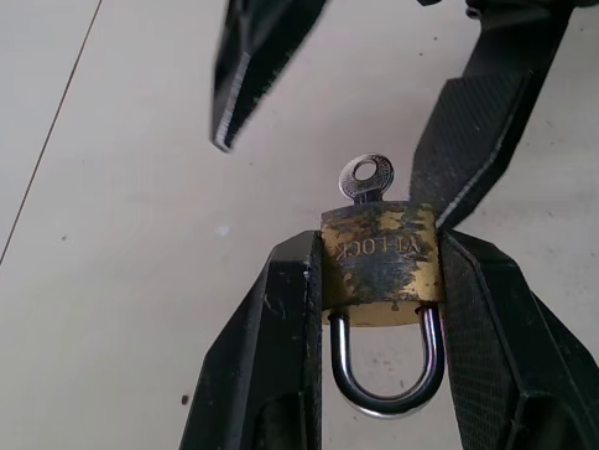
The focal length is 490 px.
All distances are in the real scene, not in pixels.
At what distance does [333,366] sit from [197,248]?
132mm

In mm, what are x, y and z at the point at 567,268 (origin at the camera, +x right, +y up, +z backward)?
(101, -16, -177)

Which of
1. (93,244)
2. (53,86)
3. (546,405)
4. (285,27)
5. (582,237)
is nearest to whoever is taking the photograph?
(546,405)

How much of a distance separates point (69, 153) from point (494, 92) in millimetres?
216

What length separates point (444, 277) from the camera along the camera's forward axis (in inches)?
3.60

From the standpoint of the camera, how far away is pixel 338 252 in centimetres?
9.6

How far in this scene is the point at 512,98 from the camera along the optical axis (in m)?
0.113

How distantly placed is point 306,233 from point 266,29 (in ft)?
0.128

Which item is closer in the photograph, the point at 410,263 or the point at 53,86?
the point at 410,263

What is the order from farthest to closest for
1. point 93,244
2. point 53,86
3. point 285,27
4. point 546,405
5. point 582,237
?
1. point 53,86
2. point 93,244
3. point 582,237
4. point 285,27
5. point 546,405

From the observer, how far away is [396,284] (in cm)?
9.0

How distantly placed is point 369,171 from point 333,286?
0.107 feet

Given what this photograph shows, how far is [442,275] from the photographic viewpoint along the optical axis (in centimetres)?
9.2

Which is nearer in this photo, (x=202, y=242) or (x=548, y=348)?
(x=548, y=348)

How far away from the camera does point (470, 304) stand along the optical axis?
76 mm

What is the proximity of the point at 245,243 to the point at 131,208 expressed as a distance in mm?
60

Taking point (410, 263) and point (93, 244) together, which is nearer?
point (410, 263)

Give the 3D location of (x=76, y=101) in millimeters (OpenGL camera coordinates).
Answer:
(-125, 70, -278)

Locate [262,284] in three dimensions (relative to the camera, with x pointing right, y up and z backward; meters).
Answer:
(-0.006, -0.009, -0.077)

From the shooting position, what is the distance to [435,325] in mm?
90

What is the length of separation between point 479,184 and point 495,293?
0.151ft

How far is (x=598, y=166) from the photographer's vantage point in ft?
0.645

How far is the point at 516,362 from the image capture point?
6.1cm
